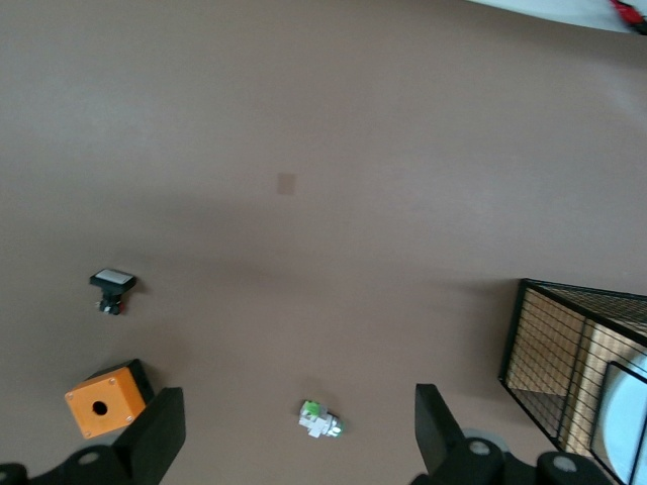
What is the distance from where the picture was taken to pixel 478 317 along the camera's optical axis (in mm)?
562

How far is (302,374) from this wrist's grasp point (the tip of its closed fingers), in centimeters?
43.8

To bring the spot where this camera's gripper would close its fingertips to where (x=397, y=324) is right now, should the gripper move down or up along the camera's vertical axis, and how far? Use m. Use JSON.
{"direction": "down", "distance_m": 0.051}

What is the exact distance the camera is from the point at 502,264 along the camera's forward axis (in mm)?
549

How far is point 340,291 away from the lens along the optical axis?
0.56 meters

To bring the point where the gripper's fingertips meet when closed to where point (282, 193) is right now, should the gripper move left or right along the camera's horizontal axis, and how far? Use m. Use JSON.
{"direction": "left", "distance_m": 0.051}

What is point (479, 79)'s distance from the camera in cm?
51.5

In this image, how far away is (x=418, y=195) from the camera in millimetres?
540

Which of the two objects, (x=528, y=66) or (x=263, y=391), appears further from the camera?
(x=263, y=391)

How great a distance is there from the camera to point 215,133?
0.54m

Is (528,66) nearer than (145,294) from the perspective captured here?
Yes

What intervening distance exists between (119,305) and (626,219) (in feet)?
2.38

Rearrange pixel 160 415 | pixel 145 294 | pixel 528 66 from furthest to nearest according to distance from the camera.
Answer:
1. pixel 145 294
2. pixel 528 66
3. pixel 160 415

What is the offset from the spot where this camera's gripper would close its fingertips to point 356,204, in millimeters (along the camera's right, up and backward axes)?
(51, 121, -380)

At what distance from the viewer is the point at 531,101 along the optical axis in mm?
517

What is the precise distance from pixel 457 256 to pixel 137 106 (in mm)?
488

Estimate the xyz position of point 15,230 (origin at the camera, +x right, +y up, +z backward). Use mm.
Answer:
(-453, 23, -566)

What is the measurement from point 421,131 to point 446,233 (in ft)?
0.47

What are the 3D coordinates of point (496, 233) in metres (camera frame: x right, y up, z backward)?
(0.237, 0.018, -0.543)

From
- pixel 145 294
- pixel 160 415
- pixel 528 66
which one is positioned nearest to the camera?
pixel 160 415

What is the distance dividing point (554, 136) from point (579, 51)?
0.11 meters

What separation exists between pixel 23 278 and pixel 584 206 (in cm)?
81.2

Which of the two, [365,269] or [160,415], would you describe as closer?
[160,415]

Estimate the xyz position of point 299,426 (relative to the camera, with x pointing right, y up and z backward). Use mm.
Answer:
(-41, -275, -595)

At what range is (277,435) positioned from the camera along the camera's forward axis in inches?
23.57

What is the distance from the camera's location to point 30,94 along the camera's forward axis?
53.7cm

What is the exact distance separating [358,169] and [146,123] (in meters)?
0.30
